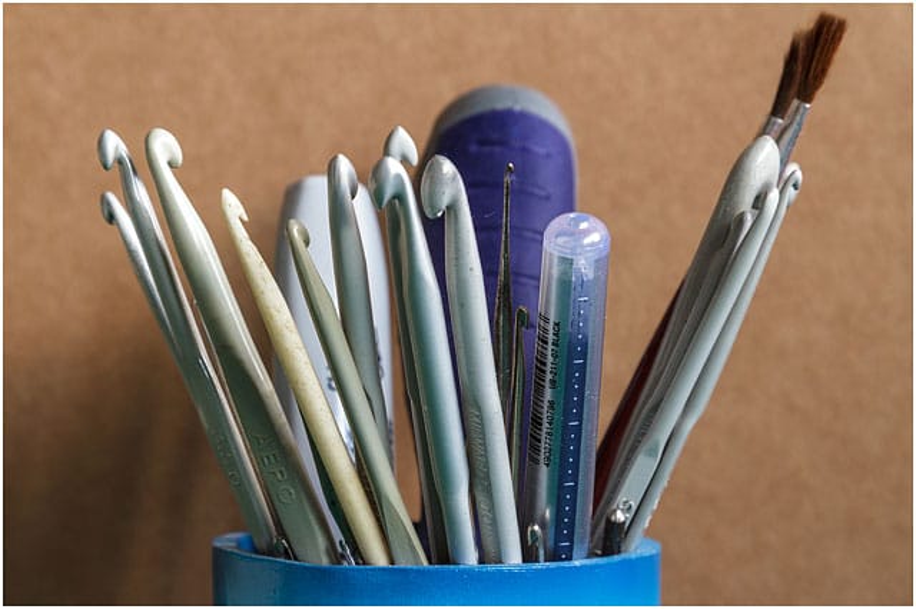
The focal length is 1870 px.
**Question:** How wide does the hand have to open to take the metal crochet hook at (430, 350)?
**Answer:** 0.6 cm

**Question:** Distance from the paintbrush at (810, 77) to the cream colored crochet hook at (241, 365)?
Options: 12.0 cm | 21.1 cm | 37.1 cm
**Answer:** 12.0 cm

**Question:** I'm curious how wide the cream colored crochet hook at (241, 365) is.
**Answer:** 0.6 cm

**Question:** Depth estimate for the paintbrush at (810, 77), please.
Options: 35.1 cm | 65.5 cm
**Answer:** 35.1 cm

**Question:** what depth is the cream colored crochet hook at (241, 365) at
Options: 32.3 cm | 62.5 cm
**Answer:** 32.3 cm

